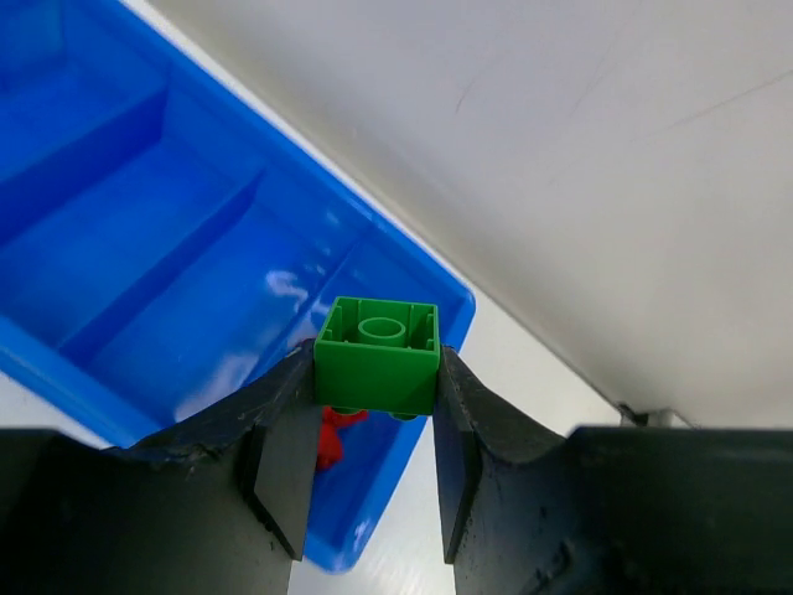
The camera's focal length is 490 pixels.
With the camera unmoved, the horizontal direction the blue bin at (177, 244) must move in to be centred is right.
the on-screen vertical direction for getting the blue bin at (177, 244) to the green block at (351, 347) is down
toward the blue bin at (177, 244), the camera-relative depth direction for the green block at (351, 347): farther
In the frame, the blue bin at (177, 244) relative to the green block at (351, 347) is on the left.
